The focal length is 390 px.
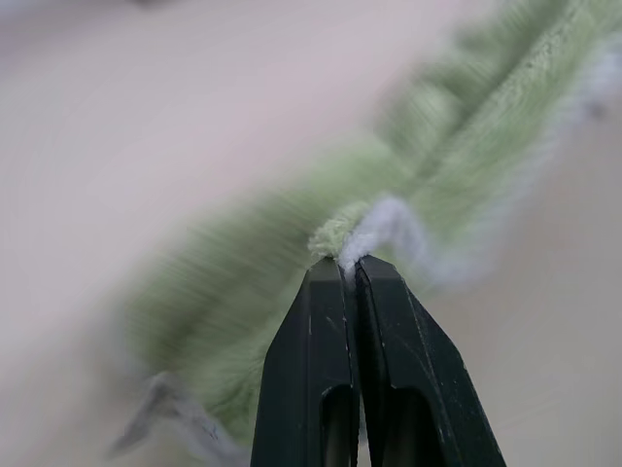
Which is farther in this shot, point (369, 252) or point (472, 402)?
point (369, 252)

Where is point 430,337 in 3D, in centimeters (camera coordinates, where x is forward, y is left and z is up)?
(6.6, -2.1, -1.8)

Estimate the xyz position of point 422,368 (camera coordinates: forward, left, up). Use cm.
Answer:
(6.1, -1.8, -2.1)

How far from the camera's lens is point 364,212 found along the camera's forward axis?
0.338 ft

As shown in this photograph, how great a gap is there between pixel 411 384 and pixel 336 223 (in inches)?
1.93

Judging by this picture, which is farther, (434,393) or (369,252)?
(369,252)

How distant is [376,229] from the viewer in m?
0.103

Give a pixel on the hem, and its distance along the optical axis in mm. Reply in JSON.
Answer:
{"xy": [374, 223], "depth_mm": 103}

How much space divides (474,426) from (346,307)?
0.028m

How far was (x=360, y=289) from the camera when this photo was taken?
80 millimetres

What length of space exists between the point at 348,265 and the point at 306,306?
1.9 centimetres

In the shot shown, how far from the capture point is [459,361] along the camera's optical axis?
0.208 feet

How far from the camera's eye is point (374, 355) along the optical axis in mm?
65

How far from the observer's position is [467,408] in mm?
58

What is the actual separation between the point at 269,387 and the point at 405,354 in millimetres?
23

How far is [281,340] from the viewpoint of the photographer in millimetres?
67

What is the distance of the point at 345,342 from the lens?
6.4cm
